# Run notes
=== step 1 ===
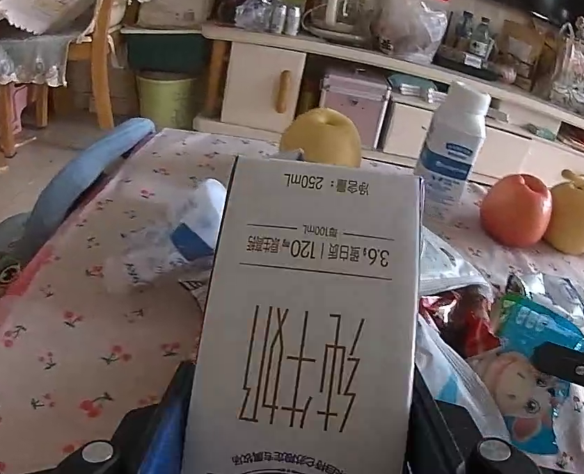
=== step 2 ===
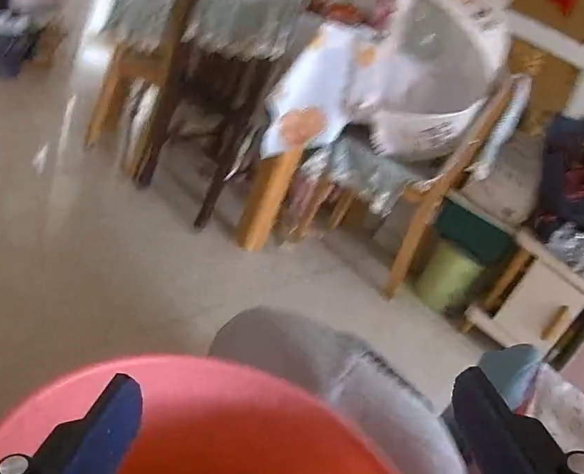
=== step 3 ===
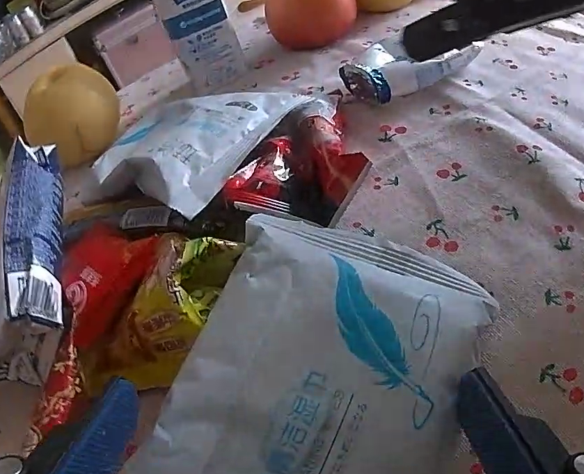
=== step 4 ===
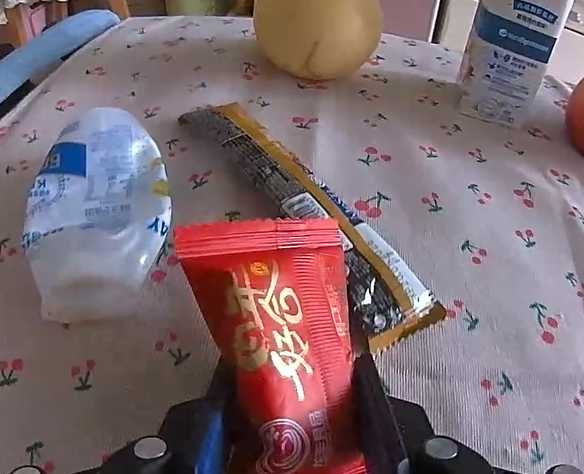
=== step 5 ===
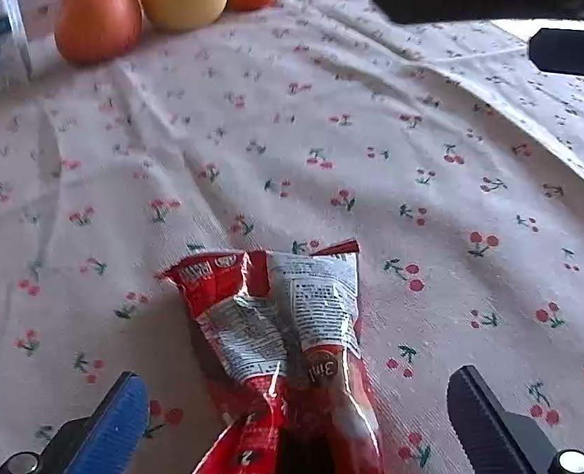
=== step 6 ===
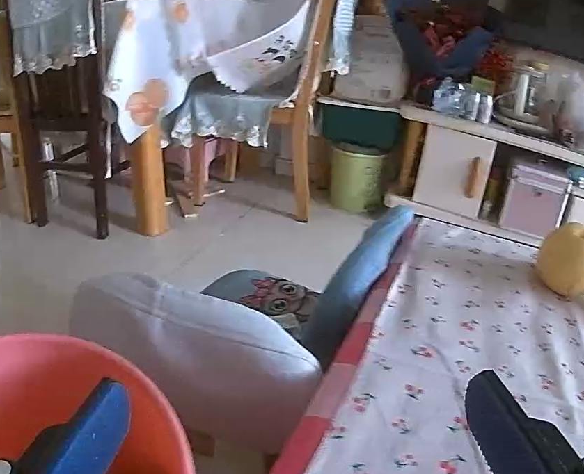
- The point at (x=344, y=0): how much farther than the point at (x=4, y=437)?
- 1.011 m
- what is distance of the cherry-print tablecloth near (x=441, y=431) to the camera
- 0.249 m
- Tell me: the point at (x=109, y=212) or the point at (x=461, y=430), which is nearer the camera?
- the point at (x=461, y=430)
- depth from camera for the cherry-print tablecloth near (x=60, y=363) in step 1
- 0.208 m
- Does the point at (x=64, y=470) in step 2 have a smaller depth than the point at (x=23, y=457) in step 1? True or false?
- true
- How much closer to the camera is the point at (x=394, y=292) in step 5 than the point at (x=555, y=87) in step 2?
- 1.245 m
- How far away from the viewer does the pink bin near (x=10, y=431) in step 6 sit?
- 0.228 m
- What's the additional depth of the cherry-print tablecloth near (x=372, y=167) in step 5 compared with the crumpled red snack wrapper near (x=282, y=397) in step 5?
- 0.101 m
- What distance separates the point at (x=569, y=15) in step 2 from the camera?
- 1.317 m
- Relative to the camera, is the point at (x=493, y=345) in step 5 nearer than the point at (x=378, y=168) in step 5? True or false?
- true
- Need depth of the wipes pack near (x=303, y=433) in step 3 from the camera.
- 0.107 m
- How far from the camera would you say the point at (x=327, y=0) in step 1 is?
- 1.226 m
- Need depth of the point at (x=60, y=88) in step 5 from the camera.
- 0.282 m
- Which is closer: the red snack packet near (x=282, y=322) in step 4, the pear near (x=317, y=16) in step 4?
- the red snack packet
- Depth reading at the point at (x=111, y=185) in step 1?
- 0.368 m
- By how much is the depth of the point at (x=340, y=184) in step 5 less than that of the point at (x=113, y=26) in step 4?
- 0.128 m
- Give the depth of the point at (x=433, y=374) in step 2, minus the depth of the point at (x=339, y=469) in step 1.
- 1.120 m
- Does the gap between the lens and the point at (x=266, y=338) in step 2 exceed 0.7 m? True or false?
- false
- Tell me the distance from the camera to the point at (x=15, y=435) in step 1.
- 0.165 m
